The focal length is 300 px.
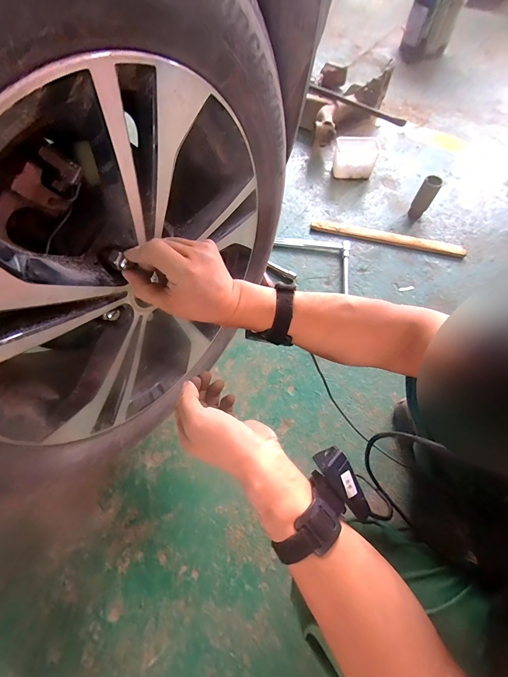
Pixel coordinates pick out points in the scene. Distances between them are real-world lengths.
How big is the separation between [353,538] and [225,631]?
45.3 centimetres

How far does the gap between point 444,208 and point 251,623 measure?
4.429 ft

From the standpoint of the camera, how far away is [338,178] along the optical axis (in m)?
1.153

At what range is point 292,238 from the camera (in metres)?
1.001

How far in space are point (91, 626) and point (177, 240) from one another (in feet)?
2.290

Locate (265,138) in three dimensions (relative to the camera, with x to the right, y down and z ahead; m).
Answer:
(0.016, -0.260, 0.387)

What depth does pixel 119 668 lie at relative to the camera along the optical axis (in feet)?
1.687

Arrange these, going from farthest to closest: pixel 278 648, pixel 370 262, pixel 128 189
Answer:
pixel 370 262 > pixel 278 648 > pixel 128 189

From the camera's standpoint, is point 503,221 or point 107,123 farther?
point 503,221

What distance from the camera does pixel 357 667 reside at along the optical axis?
0.774 ft

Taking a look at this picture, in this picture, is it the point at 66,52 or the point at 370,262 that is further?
the point at 370,262

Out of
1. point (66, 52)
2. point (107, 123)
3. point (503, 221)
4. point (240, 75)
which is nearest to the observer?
point (66, 52)

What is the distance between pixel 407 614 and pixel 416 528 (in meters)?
0.446

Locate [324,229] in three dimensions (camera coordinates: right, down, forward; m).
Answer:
(0.238, -0.368, 1.001)

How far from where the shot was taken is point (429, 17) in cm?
146.9

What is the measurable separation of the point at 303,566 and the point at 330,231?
3.127 ft

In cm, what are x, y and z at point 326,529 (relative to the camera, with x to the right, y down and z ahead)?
(6.4, 17.0, 26.4)

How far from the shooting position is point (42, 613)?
548 mm

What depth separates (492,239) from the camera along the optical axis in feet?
3.419

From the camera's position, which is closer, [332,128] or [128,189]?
[128,189]

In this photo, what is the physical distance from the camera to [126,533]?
609 mm

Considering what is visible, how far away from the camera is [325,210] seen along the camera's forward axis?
1068 millimetres

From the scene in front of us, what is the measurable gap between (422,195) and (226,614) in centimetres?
124.2
